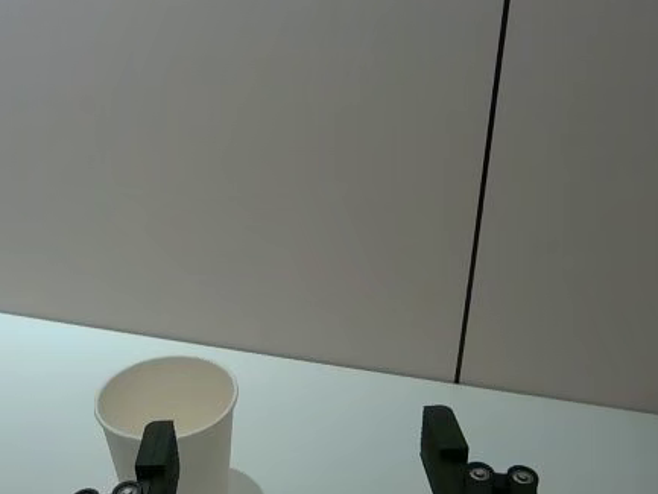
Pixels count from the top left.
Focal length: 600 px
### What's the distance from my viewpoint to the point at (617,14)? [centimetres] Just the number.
43.2

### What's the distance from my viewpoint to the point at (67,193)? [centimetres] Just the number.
59.1

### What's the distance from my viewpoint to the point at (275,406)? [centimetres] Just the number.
54.3

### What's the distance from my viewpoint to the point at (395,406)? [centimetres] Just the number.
55.0

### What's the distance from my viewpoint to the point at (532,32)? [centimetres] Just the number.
45.0

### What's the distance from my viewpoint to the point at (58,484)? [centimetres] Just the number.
44.3

